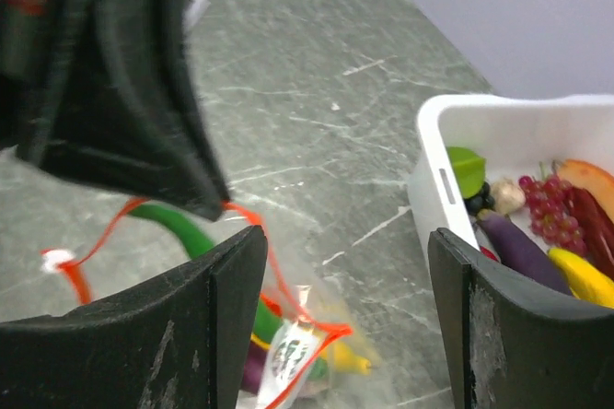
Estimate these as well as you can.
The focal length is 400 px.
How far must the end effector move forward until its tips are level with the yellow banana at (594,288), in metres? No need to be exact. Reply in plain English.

0.12 m forward.

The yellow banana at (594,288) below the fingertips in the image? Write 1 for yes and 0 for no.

1.

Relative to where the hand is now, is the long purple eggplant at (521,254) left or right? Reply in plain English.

I'd say right.

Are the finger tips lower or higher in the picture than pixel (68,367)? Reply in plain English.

In the picture, the finger tips appear higher than pixel (68,367).

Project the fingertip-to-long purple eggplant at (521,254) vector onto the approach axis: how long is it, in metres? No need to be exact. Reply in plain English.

It's 0.14 m.

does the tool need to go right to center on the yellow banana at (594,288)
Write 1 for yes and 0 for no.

1

